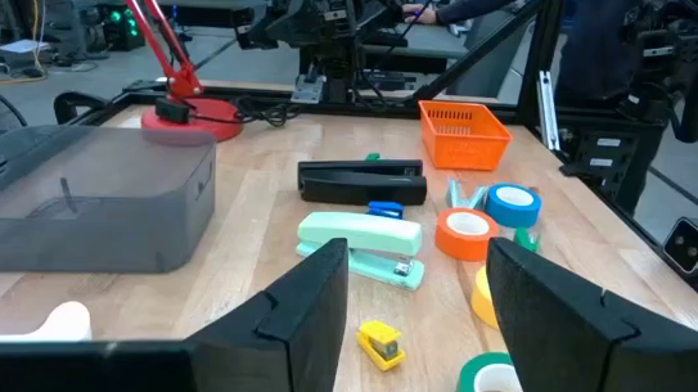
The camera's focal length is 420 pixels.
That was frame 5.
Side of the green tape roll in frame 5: right.
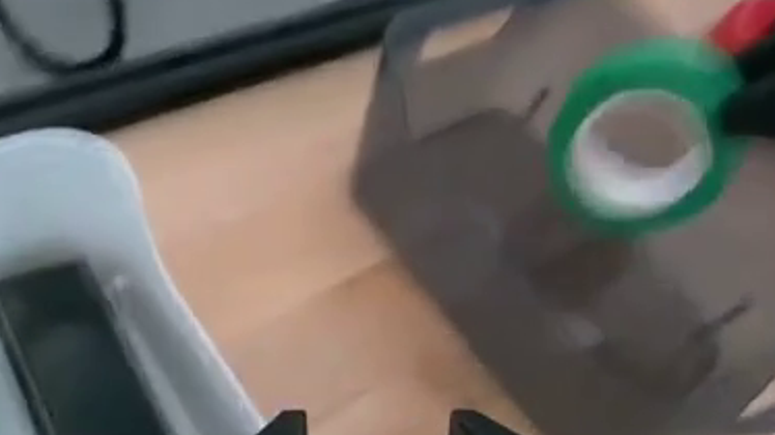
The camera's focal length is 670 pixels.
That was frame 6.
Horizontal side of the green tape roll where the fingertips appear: left
